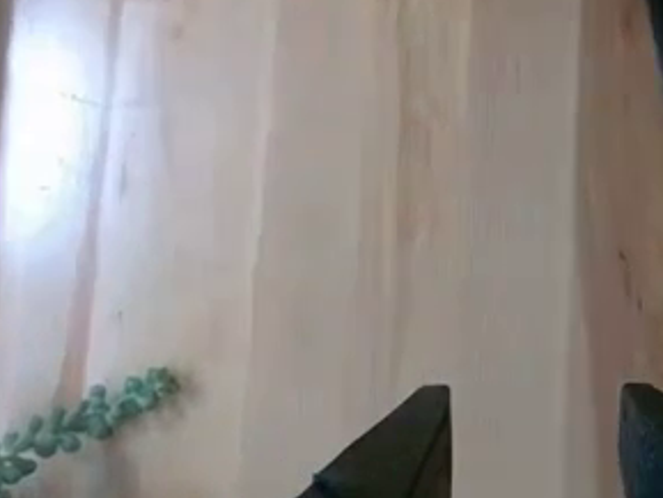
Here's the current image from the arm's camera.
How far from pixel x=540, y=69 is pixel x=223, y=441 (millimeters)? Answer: 202
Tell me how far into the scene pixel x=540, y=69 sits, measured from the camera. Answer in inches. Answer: 11.1
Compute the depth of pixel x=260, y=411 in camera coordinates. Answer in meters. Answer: 0.320
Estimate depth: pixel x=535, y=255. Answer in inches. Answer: 10.7
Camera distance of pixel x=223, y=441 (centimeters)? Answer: 32.6
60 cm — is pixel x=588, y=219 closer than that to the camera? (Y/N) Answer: Y
